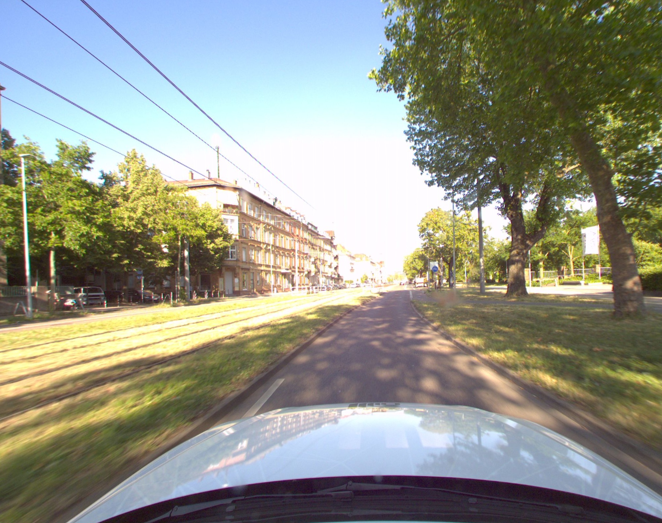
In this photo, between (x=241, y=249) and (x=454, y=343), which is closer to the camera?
(x=454, y=343)

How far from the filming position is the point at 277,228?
63529 mm

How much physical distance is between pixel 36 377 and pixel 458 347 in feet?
25.1

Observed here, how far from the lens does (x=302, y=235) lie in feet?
257

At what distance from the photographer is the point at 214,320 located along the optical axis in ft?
42.2

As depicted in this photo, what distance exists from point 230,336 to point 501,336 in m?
6.99

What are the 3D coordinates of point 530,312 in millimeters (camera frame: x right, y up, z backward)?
(7234, -1820, -10656)

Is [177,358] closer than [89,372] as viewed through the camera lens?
No

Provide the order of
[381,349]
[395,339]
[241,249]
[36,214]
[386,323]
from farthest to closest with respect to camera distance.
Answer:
[241,249]
[36,214]
[386,323]
[395,339]
[381,349]

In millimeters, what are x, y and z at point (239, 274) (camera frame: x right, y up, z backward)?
(-13279, -2053, -49316)

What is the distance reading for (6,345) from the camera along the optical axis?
367 inches

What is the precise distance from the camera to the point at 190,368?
518cm

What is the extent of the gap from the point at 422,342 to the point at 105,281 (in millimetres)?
56947

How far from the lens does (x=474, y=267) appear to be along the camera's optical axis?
6941cm

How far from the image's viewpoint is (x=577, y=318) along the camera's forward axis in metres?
8.69

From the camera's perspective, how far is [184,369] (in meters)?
5.18

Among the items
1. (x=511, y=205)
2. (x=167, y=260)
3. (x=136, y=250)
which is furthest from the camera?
(x=167, y=260)

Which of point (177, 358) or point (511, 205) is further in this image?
point (511, 205)

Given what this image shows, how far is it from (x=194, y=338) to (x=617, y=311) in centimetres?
1120

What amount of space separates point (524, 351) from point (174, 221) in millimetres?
29055

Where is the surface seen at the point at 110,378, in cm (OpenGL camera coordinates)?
(-326, -174, -512)

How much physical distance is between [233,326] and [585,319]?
34.6 feet

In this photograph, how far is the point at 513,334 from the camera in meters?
7.61
